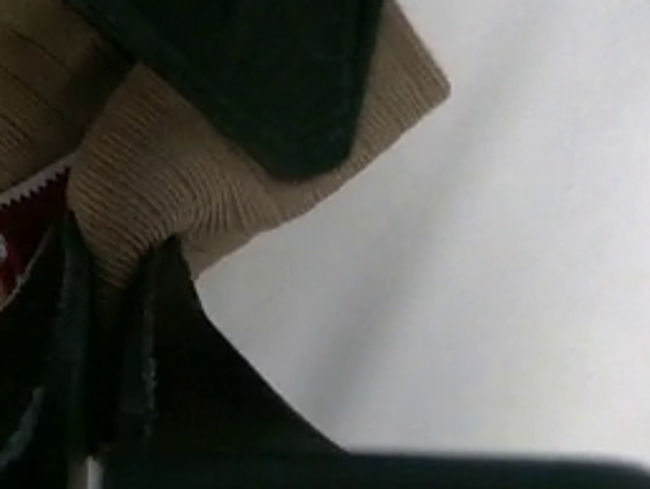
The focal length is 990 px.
1. Of the surface at (x=170, y=341) and the surface at (x=532, y=374), which has the smaller depth?
The surface at (x=170, y=341)
2. Is the surface at (x=112, y=384) in front of the surface at (x=394, y=391), as seen from the camera?
Yes
3. At what distance from the camera does the surface at (x=558, y=192) appear?
About 8.0 inches
4. Please determine whether the surface at (x=6, y=192) is closer to the camera than the surface at (x=550, y=424).
Yes
5. How far is the surface at (x=550, y=424) from the surface at (x=170, y=341)?
About 4.9 inches
